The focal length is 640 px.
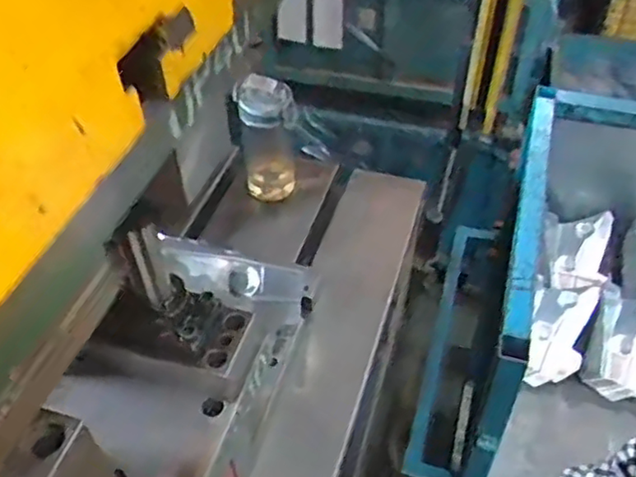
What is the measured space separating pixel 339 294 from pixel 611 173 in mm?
861

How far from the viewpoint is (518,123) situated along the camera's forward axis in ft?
5.820

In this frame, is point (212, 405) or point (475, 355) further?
point (475, 355)

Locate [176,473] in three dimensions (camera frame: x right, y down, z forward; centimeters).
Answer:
(-11.6, 19.3, 52.5)

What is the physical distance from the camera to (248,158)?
90.6cm

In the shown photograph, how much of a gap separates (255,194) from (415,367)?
111.6 centimetres

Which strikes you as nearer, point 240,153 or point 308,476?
point 308,476

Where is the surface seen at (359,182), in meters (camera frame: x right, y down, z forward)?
(0.060, -0.083, 0.940)

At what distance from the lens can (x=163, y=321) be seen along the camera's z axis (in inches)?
20.81

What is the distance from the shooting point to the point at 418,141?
205.5 cm

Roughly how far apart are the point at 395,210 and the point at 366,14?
1.068 m

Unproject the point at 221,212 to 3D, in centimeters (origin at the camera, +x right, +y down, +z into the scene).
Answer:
(-14.3, -3.9, 95.1)

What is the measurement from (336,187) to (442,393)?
1134mm

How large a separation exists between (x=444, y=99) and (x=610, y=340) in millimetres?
864

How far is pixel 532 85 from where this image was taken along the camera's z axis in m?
2.021

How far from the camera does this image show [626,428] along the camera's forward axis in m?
1.141

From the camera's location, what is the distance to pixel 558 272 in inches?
53.11

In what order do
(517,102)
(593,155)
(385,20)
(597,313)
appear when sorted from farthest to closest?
(517,102), (385,20), (593,155), (597,313)

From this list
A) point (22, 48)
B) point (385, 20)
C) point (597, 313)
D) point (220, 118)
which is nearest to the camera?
point (22, 48)

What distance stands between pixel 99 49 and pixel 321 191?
2.340 feet

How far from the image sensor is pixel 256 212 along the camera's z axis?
37.90 inches

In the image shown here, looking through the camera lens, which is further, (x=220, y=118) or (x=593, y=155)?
(x=593, y=155)

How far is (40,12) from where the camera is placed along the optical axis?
20.6 centimetres
